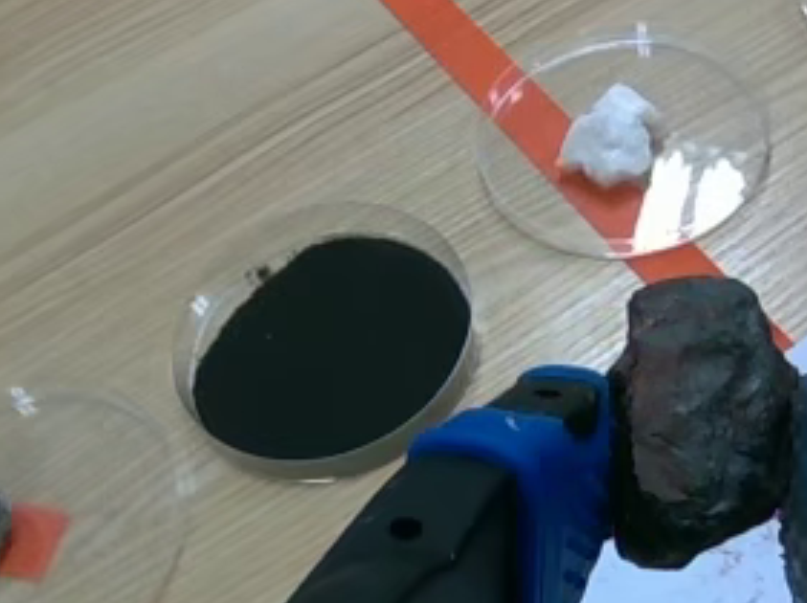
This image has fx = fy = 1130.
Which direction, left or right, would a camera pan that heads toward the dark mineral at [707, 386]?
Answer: Right
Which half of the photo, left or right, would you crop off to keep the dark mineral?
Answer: Left
